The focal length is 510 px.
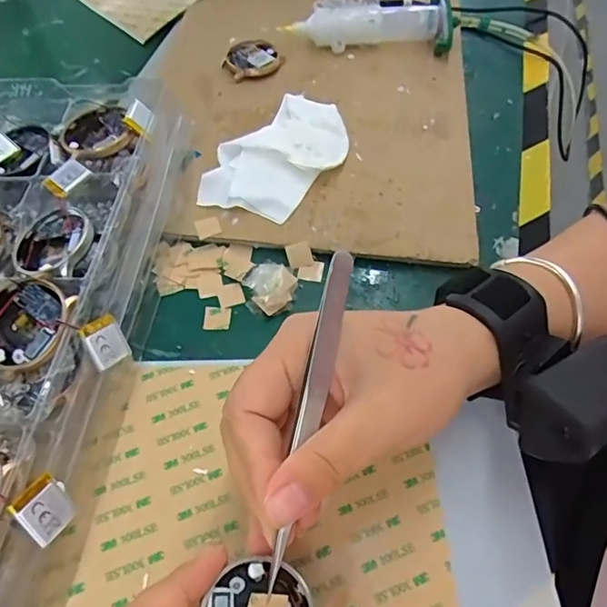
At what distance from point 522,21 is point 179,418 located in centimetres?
47.8

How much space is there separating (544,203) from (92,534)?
1.119 ft

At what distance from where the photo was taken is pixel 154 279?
1.053 ft

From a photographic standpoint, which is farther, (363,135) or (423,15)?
(423,15)

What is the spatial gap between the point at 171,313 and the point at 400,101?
9.75 inches

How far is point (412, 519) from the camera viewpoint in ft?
0.80

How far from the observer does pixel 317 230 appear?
332mm

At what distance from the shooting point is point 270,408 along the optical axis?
194 mm

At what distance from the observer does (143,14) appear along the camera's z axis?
504 mm

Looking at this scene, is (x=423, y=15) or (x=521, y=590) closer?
(x=521, y=590)

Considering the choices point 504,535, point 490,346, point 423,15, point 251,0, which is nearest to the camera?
point 490,346

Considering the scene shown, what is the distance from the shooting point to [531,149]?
387 millimetres

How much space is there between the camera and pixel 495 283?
237 millimetres

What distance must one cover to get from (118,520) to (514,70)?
457 millimetres

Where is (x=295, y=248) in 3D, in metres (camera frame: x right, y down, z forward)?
(-0.005, -0.035, 0.325)

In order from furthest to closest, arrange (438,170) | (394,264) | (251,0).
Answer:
(251,0)
(438,170)
(394,264)

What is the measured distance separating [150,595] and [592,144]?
66.63 inches

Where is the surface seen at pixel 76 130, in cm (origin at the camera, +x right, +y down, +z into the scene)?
(-14.1, -10.8, 31.8)

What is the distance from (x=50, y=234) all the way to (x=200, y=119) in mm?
163

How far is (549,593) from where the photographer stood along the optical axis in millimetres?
228

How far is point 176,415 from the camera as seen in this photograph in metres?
0.27

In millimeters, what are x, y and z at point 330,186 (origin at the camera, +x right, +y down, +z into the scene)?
(18, -80, 352)

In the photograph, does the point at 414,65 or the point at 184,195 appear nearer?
the point at 184,195
